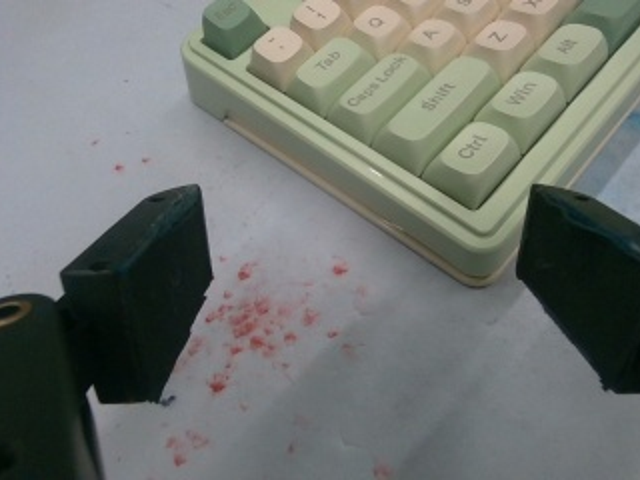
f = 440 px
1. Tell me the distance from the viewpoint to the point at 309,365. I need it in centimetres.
12.6 centimetres
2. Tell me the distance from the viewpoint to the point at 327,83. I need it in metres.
0.136 metres
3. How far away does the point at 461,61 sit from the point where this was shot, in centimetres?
13.0 centimetres
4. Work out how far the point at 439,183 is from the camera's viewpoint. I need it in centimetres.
11.8 centimetres
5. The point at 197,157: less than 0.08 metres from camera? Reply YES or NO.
NO
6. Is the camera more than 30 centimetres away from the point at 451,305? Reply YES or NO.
NO
